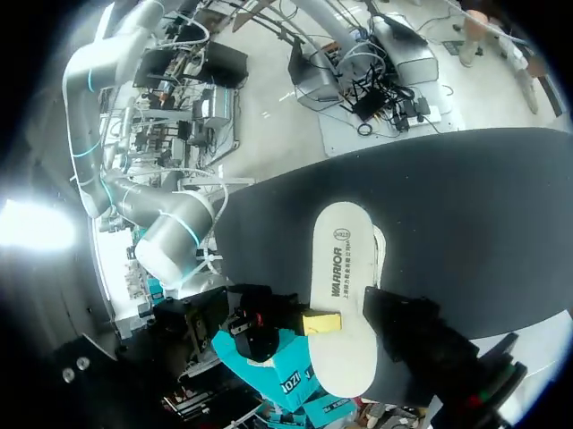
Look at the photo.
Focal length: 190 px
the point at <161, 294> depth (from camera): 129 centimetres.
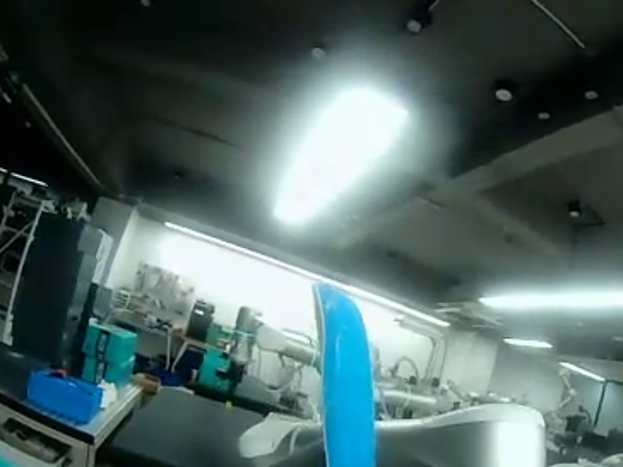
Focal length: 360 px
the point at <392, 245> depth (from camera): 350 centimetres.
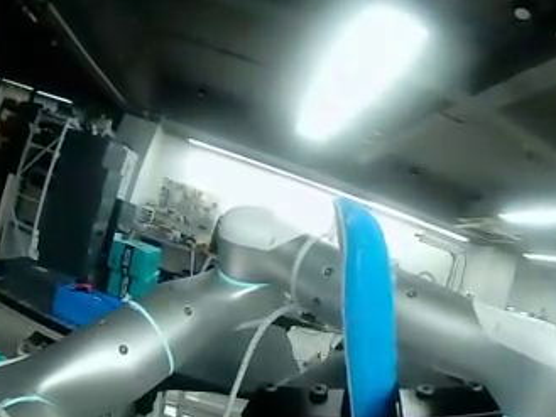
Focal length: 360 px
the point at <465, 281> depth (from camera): 406 centimetres.
